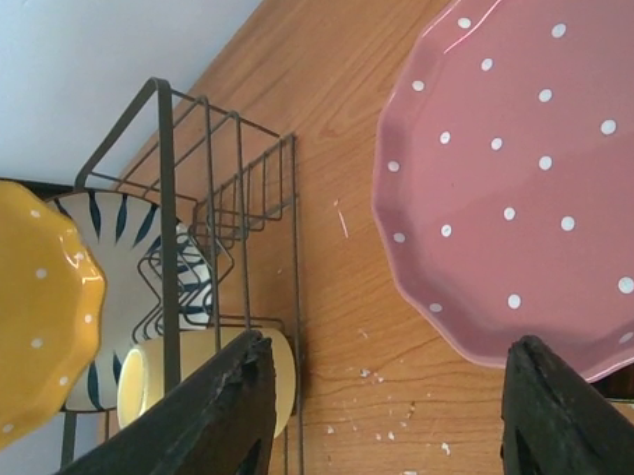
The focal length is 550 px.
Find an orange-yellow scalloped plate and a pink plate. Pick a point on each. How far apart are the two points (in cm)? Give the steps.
Orange-yellow scalloped plate: at (18, 281), depth: about 40.2 cm
Pink plate: at (590, 169), depth: about 23.4 cm
Gap across the image: about 37.0 cm
Depth gap = 40.2 - 23.4 = 16.8 cm
Distance = sqrt(gap across the image^2 + depth gap^2) = sqrt(37.0^2 + 16.8^2) = 40.6 cm
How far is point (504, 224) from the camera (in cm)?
25.9
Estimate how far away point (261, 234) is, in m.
0.499
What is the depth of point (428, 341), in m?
0.327
